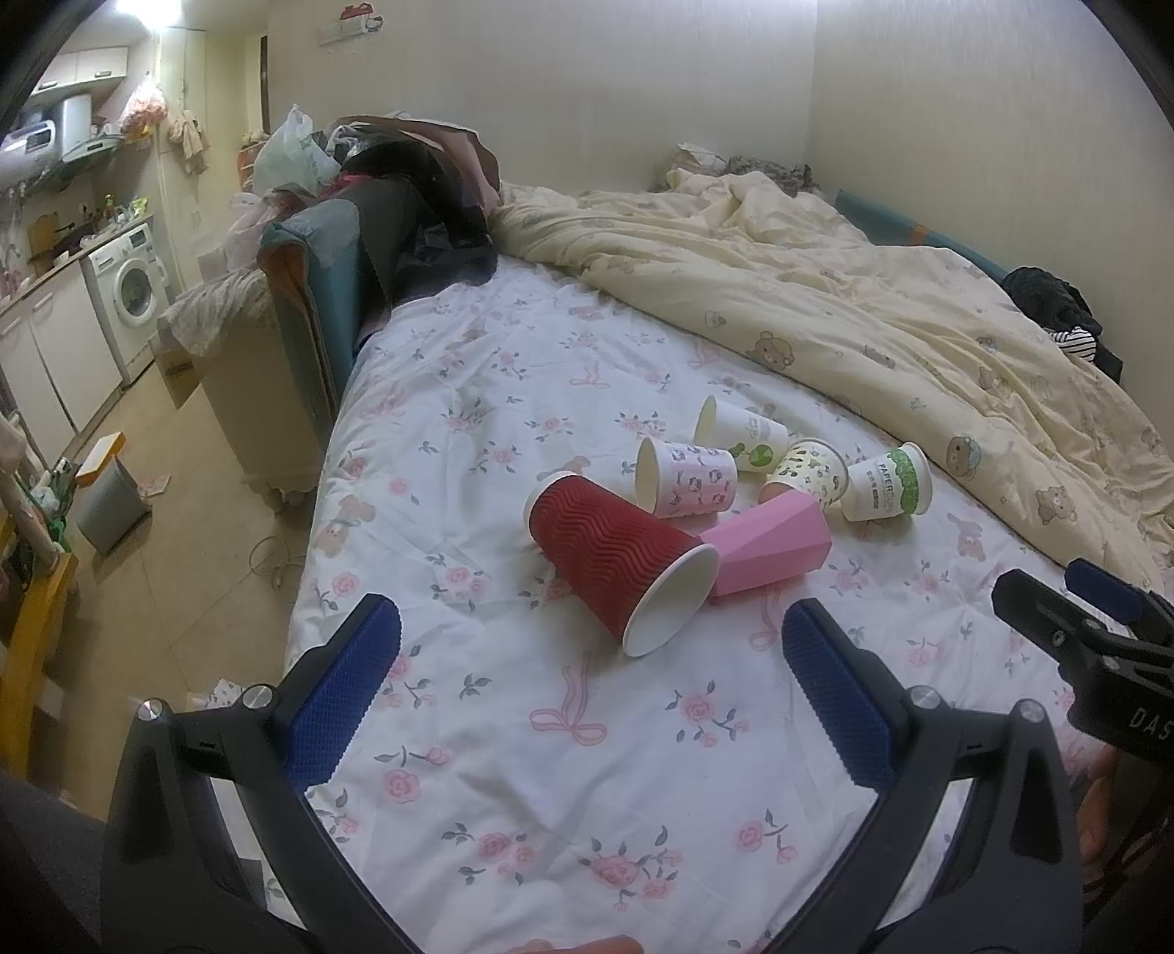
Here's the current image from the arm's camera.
Operator: I'd like the real length of the red cup @ (637, 571), please. Measure in centimeters. Use a full sentence.
Robot: The true length of the red cup @ (637, 571), not its pixel size, is 14.1cm.
Operator: Can you tell whether the red cup @ (637, 571) is broader than 9.3cm? Answer yes or no.
Robot: No
Operator: Which is closest to the camera between the flowery bed sheet @ (527, 783) and the patterned cup @ (813, 468)? Use a full sentence.
Robot: Out of the flowery bed sheet @ (527, 783) and the patterned cup @ (813, 468), closest to the camera is the flowery bed sheet.
